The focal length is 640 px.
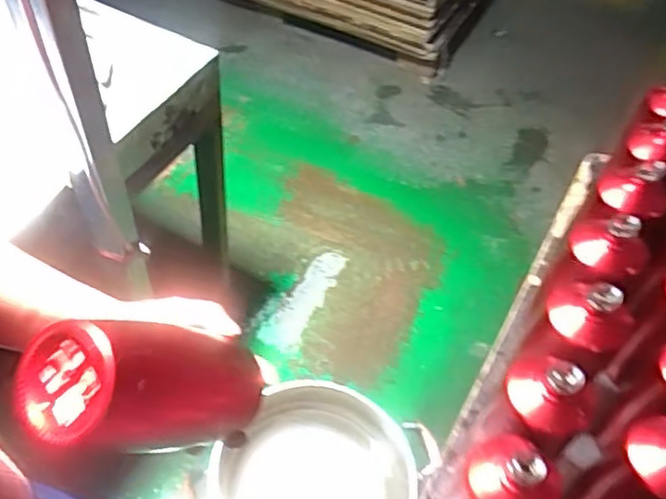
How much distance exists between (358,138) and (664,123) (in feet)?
3.625

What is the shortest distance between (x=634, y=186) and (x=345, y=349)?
82.2cm

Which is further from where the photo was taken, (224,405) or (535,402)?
(535,402)

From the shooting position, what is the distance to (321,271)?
1.596 m

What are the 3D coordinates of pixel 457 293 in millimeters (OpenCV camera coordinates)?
(284, 106, 1550)

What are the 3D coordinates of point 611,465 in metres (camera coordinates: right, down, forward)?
(0.270, 0.212, 0.661)

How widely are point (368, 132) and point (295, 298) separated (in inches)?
24.12

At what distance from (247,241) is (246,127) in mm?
423

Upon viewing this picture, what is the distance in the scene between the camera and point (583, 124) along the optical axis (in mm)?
1904

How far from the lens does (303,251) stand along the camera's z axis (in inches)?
64.06

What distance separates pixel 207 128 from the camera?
1009mm

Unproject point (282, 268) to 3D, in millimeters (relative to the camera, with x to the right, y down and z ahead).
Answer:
(-131, 49, 1600)

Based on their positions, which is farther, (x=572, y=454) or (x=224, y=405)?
(x=572, y=454)

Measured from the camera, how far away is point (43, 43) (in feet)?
1.811

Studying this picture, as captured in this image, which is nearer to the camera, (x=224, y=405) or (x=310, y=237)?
(x=224, y=405)

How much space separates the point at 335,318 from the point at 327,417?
0.323 meters

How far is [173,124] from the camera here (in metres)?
0.893

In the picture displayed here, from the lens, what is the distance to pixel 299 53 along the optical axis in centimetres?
212.1

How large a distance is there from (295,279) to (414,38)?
2.774 ft

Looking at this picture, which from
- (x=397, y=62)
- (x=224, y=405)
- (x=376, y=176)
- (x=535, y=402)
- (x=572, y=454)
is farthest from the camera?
(x=397, y=62)

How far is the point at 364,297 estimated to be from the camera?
1.548 m

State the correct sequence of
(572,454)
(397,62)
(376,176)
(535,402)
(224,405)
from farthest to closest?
(397,62), (376,176), (572,454), (535,402), (224,405)

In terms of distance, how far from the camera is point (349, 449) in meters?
1.236
